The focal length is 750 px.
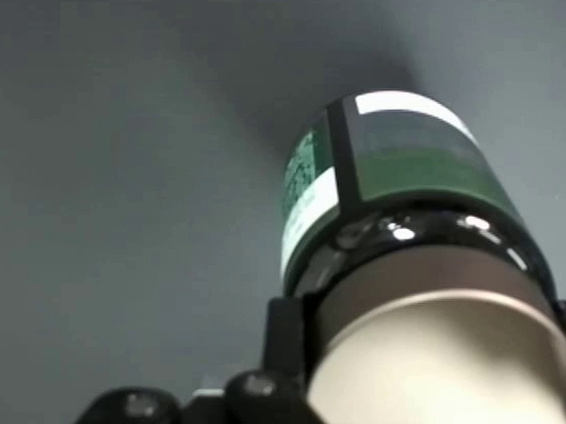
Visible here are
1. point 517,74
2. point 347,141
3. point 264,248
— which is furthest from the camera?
point 264,248

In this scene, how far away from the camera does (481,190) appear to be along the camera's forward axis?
173mm

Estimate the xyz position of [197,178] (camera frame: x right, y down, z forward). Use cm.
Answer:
(-3.4, -1.3, 30.0)

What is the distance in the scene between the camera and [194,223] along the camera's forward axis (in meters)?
0.31

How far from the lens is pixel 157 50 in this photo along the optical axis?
0.28 meters

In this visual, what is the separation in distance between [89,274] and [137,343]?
37 mm

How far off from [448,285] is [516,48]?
16.7 cm

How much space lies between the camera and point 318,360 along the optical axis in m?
0.14

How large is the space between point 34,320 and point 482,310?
0.24 m

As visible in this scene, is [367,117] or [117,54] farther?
[117,54]

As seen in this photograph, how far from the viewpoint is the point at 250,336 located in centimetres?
32.1

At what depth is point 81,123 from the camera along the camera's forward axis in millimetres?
295

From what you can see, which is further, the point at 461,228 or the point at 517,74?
the point at 517,74

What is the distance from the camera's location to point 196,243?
30.8cm

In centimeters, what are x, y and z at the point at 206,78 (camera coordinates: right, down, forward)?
(-2.8, -5.0, 28.7)

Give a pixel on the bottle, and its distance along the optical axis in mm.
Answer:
(426, 226), 157 mm

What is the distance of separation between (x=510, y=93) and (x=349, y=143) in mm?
107

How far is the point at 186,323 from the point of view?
32.0 cm
